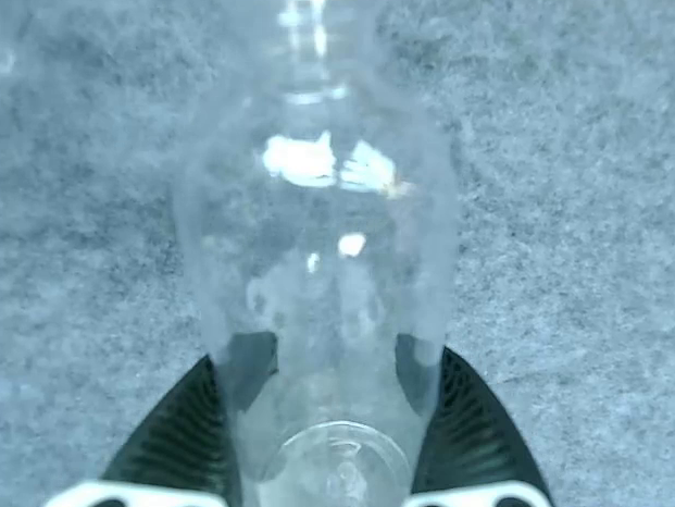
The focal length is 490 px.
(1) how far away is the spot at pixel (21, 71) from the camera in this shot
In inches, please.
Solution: 5.2 inches.
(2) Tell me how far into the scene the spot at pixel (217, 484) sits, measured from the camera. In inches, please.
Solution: 3.6 inches or so.
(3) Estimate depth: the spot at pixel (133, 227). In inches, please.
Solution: About 5.5 inches from the camera.
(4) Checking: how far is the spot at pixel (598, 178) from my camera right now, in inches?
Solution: About 5.6 inches from the camera.
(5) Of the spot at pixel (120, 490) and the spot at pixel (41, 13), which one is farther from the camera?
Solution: The spot at pixel (41, 13) lies farther out.
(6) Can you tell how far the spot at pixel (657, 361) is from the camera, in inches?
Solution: 6.1 inches from the camera.
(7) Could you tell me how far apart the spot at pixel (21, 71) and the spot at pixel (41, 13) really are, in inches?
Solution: 0.6 inches
